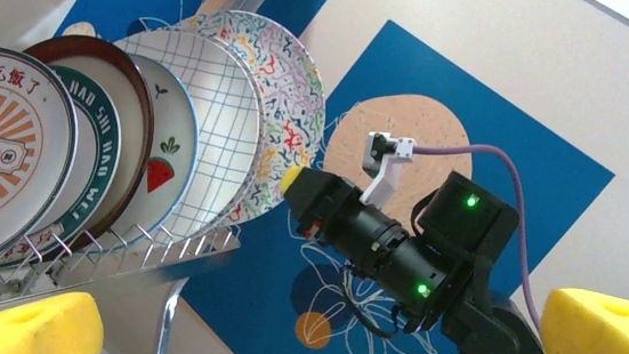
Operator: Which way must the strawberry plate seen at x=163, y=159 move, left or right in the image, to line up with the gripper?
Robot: Right.
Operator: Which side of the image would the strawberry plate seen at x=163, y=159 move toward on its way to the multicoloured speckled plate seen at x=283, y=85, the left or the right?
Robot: Right.
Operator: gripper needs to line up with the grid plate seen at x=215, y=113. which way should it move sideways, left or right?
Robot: Left.
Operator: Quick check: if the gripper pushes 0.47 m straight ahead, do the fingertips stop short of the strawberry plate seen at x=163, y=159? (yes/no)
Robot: No.
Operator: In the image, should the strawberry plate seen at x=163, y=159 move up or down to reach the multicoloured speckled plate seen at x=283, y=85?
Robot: Up.
